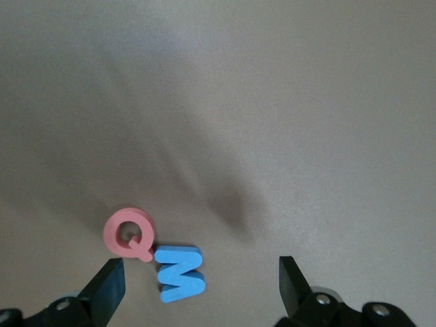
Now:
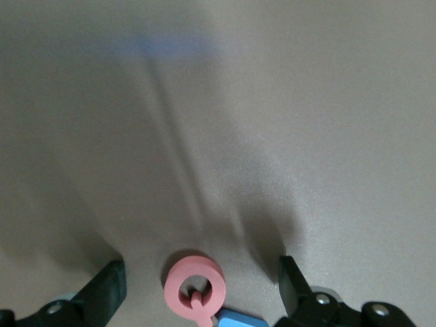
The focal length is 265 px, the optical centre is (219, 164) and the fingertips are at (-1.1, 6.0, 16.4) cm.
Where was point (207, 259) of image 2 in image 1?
[137, 210]
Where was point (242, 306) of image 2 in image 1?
[176, 240]
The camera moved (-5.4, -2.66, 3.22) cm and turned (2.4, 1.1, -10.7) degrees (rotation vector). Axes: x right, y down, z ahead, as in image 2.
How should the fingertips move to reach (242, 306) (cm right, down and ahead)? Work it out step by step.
In image 1: (176, 240)
Lens distortion: small
Without the rotation = (176, 240) rotated by (-2.4, -1.1, 10.7) degrees = (156, 242)
Shift in x = 156 - 242 = -86 px
Pixels from centre = 156 - 219 = -63 px
Depth = (focal length * move right - pixels from centre * move ahead) / shift = (265 * (-5.4) - (-63) * 3.22) / (-86) = (-1431 - (-202.86)) / (-86) = -1228.14 / (-86) = 14.3 cm
Right of the camera = (x - centre x) * depth / focal length = (242 - 219) * 14.3 / 265 = 1.2 cm
Down from the camera = (y - centre y) * depth / focal length = (306 - 164) * 14.3 / 265 = 7.7 cm
Offset = (right, down, depth) - fingertips = (1.2, 7.7, 14.3) - (-1.1, 6.0, 16.4) = (2.3, 1.7, -2.1) cm
Between the fingers? maybe
